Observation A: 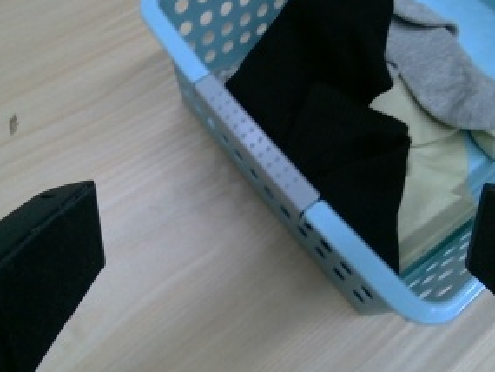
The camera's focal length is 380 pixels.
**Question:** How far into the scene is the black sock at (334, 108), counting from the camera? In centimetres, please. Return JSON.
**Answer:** {"result_cm": 22.7}

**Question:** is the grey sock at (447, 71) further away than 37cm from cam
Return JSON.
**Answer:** {"result": false}

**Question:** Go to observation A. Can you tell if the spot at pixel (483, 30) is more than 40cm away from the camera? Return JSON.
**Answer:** {"result": false}

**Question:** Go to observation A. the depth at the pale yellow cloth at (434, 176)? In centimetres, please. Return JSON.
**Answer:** {"result_cm": 24.4}

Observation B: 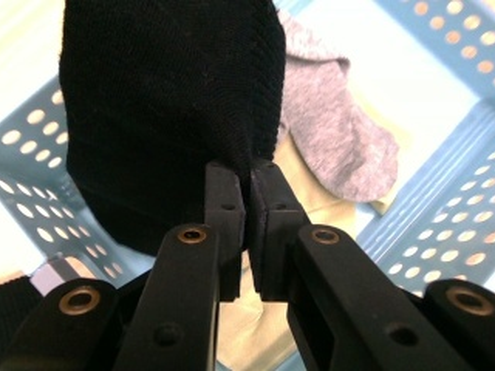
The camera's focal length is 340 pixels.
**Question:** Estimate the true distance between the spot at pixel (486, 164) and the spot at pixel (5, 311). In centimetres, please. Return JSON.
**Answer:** {"result_cm": 32.6}

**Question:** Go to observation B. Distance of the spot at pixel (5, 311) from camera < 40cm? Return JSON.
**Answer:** {"result": true}

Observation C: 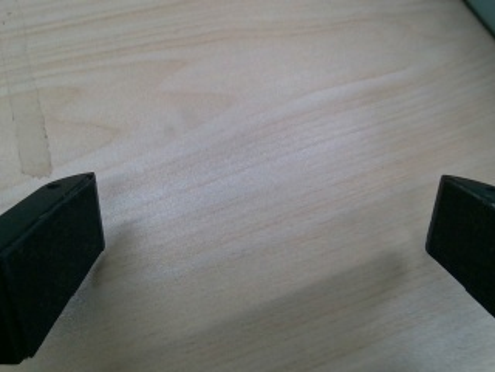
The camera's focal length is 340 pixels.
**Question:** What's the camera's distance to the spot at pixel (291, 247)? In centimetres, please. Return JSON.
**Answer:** {"result_cm": 10.4}

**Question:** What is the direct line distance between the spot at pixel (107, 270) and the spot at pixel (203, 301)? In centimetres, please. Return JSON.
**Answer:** {"result_cm": 3.0}

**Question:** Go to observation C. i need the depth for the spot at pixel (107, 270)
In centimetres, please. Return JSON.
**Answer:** {"result_cm": 9.7}

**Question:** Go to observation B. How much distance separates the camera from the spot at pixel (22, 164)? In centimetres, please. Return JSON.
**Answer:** {"result_cm": 17.0}

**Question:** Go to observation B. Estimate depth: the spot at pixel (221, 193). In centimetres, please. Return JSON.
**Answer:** {"result_cm": 9.3}

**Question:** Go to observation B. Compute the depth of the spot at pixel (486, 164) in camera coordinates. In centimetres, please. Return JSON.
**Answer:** {"result_cm": 23.8}

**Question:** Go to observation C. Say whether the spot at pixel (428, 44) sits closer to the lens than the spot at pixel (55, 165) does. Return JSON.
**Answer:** {"result": false}

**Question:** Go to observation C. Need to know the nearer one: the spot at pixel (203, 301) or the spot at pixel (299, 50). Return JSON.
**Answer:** {"result": "spot at pixel (203, 301)"}

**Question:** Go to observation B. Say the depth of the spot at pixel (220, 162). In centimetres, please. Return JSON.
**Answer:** {"result_cm": 11.8}

